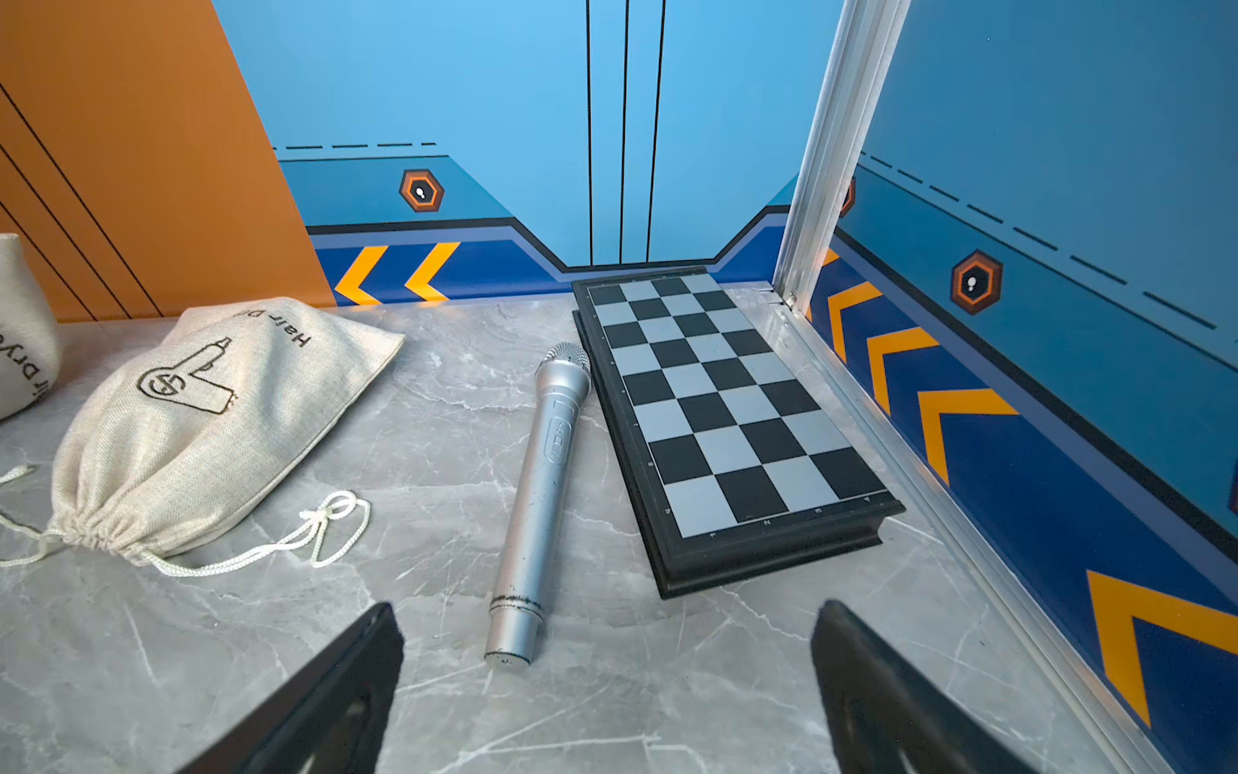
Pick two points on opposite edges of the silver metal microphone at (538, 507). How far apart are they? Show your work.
Actual size ≈ 22.4 cm
Edges: (507, 666), (571, 344)
Size in the image = sqrt((571 - 507)^2 + (666 - 344)^2) = 328 px
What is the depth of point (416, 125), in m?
0.443
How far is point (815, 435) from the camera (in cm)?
31.5
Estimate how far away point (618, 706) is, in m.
0.228
